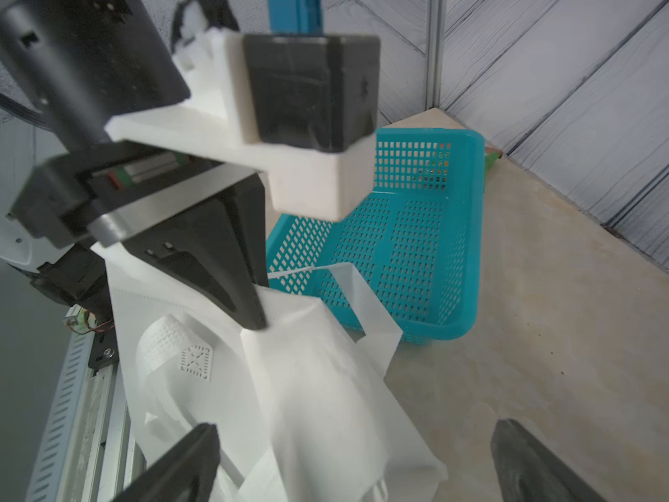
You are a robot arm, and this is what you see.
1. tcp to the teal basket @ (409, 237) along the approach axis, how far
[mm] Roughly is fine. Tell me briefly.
Close to 376 millimeters.
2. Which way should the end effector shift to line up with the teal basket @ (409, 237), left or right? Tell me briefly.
I'd say right.
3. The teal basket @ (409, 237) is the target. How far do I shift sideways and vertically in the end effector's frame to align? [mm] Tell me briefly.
You'd move 93 millimeters to the right and 79 millimeters down.
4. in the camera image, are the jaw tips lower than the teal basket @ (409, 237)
Yes.
